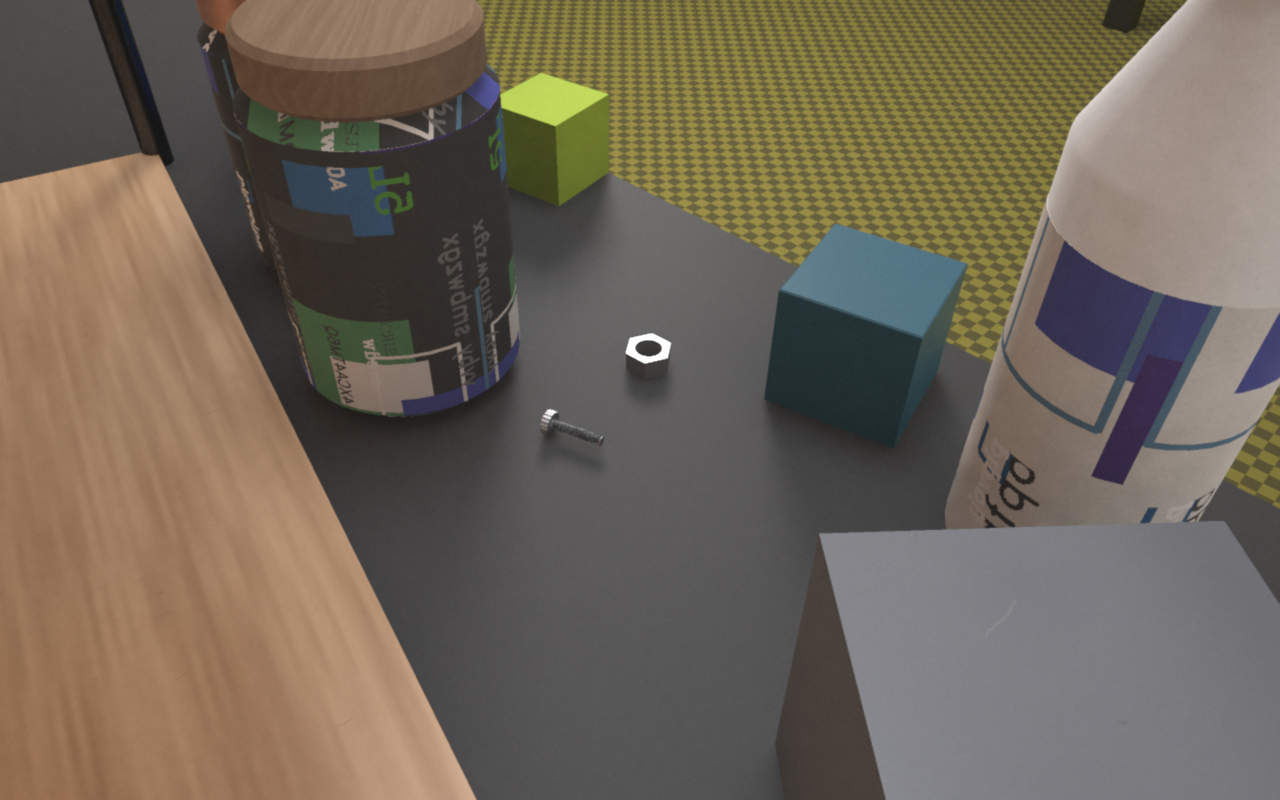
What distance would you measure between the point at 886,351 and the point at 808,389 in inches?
1.17

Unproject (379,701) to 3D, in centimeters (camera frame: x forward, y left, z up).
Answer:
(21.4, 5.7, -6.6)

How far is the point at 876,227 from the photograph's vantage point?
5.670ft

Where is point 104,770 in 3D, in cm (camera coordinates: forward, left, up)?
(20.1, 11.0, -7.6)

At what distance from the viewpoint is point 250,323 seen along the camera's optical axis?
0.32 meters

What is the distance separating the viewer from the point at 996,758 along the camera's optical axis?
5.41 inches

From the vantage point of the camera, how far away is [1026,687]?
146mm

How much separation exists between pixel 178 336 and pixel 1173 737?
0.29 metres

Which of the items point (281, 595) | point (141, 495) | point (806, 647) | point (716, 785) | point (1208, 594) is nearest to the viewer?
point (1208, 594)

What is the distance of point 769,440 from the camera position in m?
0.28

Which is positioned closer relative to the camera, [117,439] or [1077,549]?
[1077,549]

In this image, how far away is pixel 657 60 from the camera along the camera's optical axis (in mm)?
2253

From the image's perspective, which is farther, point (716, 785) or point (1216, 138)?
point (716, 785)

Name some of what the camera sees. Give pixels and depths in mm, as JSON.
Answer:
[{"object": "jar", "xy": [382, 194], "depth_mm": 235}, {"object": "block", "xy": [862, 332], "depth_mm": 265}]

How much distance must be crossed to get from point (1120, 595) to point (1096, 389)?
54 mm

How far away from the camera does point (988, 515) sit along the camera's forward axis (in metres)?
0.24

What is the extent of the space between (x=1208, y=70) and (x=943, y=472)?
0.14 metres

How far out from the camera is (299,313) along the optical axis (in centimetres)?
26.9
